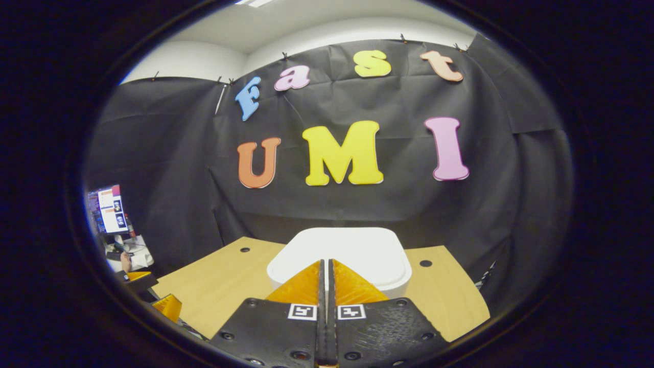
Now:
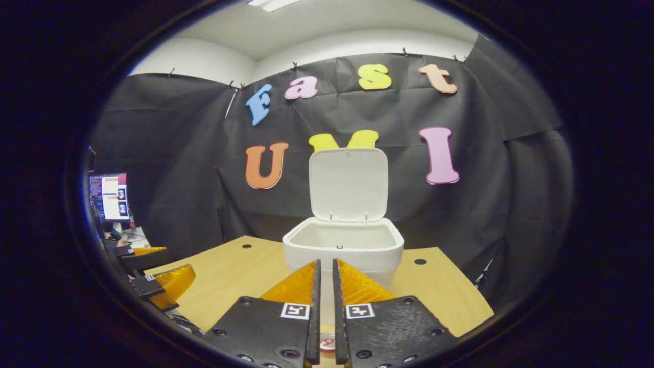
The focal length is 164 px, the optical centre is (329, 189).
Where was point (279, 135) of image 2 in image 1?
[271, 130]
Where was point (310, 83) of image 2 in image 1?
[301, 73]
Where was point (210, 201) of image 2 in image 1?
[205, 203]
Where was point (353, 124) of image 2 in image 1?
[351, 114]
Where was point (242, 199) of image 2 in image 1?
[237, 200]
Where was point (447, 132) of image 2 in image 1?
[455, 122]
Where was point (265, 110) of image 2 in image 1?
[255, 104]
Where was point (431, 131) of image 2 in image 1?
[438, 122]
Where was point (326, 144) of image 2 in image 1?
[322, 137]
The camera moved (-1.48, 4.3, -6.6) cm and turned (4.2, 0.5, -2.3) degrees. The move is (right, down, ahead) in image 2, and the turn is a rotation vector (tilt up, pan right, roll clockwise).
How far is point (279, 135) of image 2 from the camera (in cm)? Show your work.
In image 1: (271, 130)
Lens distortion: too large to triangulate
Depth ≈ 88.2 cm
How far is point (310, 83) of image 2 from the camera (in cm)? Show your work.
In image 1: (301, 73)
Lens distortion: too large to triangulate
Depth ≈ 82.6 cm
